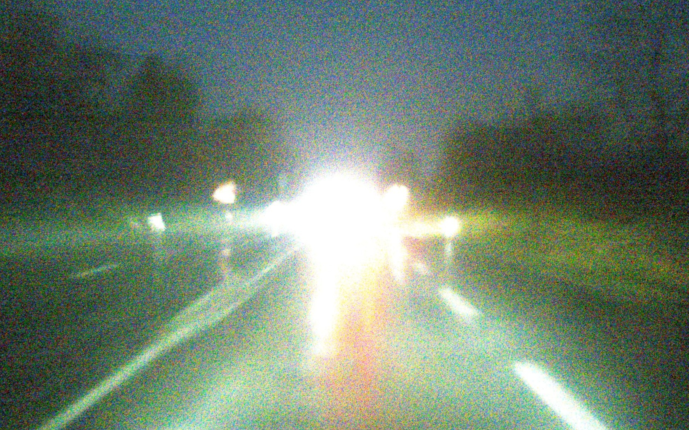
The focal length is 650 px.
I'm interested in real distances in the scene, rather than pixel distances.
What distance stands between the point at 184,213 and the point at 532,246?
29160 mm

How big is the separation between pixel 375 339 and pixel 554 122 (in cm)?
2737

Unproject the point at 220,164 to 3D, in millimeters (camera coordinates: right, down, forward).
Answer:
(-10275, -3976, 54251)

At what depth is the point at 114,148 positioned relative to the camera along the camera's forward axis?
4727 cm

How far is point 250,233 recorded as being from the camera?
180 ft

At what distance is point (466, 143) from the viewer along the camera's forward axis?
47.5 metres

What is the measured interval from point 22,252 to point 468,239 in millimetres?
21576

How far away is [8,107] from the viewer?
27.9m

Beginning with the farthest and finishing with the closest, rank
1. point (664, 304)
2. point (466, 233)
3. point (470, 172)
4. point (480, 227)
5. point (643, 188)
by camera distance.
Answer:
point (470, 172)
point (480, 227)
point (466, 233)
point (643, 188)
point (664, 304)

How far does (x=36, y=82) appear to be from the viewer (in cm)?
3497

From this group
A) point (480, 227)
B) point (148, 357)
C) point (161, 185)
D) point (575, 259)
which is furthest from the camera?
point (161, 185)

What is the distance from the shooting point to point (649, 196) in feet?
78.0

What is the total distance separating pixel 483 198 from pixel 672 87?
21.2 meters

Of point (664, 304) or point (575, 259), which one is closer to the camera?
point (664, 304)

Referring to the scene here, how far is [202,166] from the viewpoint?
53.9 metres

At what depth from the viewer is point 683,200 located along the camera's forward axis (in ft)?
70.7

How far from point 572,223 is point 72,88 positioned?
28.8 m

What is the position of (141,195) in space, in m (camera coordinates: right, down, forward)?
(-13.91, -1.27, 45.20)

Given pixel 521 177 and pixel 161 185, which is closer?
pixel 521 177

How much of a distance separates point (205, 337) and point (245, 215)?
47530 millimetres

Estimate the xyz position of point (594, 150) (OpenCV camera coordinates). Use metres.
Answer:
(11.52, -2.83, 29.74)

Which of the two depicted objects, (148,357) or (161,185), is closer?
(148,357)

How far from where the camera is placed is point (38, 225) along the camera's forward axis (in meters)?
28.0
